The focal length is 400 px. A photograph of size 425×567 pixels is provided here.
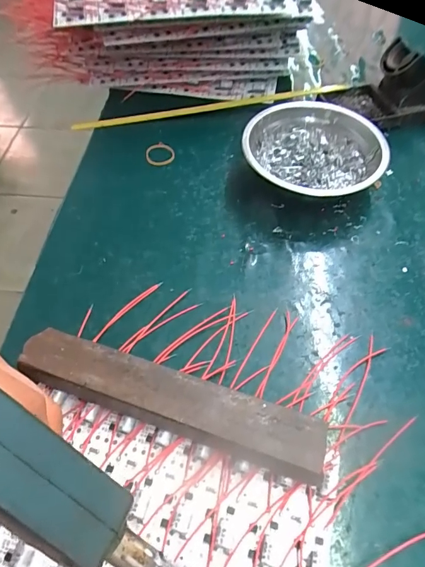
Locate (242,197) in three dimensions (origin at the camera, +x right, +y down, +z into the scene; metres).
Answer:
(0.028, -0.079, 0.367)

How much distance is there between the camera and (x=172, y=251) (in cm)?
33.6

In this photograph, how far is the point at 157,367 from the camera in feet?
0.855

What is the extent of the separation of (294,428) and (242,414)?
0.104 ft

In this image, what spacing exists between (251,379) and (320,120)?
261 millimetres

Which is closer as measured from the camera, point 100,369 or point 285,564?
point 285,564

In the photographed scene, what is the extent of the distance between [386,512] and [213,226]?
0.240m

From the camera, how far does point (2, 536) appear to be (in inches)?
8.78

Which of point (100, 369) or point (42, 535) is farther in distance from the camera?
point (100, 369)

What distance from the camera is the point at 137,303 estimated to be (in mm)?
306

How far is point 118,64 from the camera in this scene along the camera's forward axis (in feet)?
1.491

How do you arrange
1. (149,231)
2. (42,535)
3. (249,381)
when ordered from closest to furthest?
1. (42,535)
2. (249,381)
3. (149,231)

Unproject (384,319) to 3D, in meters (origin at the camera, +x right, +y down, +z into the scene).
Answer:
(0.129, 0.027, 0.297)

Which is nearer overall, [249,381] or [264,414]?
[264,414]

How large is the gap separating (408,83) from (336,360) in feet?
0.970

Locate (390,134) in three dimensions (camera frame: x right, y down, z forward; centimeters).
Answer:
(18.7, -15.6, 41.5)

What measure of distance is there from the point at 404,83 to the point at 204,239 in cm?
25.7

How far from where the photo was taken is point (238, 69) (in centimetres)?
43.9

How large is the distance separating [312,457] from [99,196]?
28.7 cm

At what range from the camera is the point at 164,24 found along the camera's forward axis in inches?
14.87

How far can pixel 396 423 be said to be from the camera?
25.3cm

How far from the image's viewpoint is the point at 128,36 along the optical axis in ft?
1.267

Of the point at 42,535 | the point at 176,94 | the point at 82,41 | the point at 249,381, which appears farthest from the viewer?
the point at 176,94
